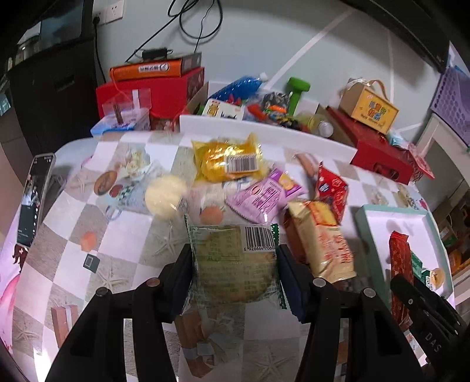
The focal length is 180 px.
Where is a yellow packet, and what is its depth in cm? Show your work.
Location: (219, 162)
Edges: (194, 161), (261, 155)
Size in the image = √((261 - 194)² + (161 - 155)²) = 67 px
True size ≈ 9.5 cm
Depth = focal length × true size / size in the image = 180 × 9.5 / 67 = 25.5 cm
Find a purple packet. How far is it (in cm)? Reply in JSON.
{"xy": [258, 203], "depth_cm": 21.4}
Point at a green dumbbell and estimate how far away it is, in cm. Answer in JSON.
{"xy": [297, 85], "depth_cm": 45.6}
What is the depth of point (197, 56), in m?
0.41
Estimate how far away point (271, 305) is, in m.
0.17
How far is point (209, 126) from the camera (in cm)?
33.1
